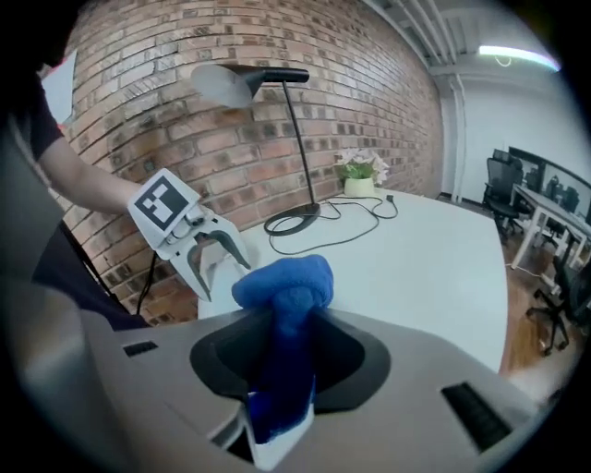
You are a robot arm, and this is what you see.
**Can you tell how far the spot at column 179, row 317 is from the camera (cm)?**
Around 42.4 cm.

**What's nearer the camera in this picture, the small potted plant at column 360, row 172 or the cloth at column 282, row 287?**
The cloth.

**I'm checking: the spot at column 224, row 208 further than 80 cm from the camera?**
No.

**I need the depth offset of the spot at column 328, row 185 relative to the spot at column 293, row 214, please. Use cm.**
Around 9.8 cm.

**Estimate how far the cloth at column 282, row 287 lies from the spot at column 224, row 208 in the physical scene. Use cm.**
Around 38.8 cm.

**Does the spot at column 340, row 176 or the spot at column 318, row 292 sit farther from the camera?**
The spot at column 340, row 176.

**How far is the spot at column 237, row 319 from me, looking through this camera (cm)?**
Around 7.3 cm.

